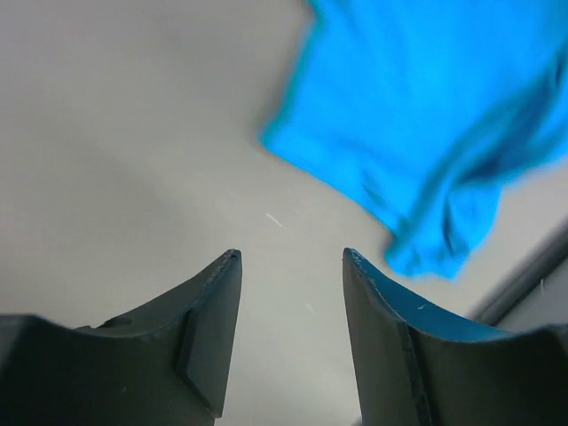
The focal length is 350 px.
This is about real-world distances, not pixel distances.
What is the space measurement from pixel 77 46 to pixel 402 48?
8.74 inches

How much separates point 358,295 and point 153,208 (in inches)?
7.84

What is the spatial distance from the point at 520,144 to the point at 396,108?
95mm

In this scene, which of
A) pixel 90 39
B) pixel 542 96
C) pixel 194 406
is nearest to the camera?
pixel 194 406

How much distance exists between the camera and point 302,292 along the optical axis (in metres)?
0.309

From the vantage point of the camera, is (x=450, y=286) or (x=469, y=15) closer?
(x=469, y=15)

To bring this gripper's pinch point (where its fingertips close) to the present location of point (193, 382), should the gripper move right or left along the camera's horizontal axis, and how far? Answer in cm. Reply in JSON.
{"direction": "left", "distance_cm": 2.3}

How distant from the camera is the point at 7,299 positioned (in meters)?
0.267

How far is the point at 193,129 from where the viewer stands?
250 mm

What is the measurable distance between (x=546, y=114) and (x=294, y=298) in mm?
241

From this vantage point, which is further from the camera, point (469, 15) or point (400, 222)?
point (400, 222)

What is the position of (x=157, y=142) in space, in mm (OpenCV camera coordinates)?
(-94, -51, 249)

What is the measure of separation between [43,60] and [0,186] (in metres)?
0.094

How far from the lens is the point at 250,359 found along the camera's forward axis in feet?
1.062

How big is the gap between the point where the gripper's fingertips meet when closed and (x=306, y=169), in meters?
0.127

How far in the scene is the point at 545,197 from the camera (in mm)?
323

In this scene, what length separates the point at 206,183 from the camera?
26.4cm

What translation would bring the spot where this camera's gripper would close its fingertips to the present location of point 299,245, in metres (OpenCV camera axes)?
(0.008, 0.008, 0.145)

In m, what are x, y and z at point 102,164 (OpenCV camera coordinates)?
(-0.134, -0.035, 0.247)

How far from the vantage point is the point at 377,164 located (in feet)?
0.913

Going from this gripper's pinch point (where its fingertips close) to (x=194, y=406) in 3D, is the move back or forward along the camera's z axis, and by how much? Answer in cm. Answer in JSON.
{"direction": "back", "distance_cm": 6.6}

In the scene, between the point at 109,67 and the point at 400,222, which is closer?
the point at 109,67

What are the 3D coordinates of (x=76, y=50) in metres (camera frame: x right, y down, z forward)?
(-0.138, -0.106, 0.223)

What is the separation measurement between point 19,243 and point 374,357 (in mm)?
278

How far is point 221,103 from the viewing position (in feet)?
0.812

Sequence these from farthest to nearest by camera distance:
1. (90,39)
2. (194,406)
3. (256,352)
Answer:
(256,352)
(90,39)
(194,406)

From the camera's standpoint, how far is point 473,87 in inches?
10.50
